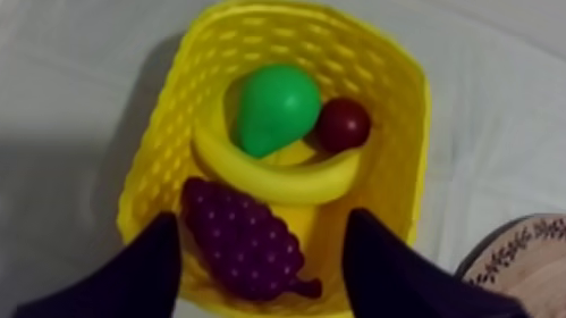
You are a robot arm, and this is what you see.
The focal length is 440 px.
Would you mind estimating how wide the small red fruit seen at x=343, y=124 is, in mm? About 53 millimetres.
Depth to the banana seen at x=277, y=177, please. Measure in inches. About 14.4 inches.
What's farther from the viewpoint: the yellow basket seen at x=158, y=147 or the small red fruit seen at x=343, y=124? The small red fruit.
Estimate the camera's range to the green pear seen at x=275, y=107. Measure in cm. About 36.6 centimetres.
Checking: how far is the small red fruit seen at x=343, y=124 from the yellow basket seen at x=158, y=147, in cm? About 16.6 centimetres.
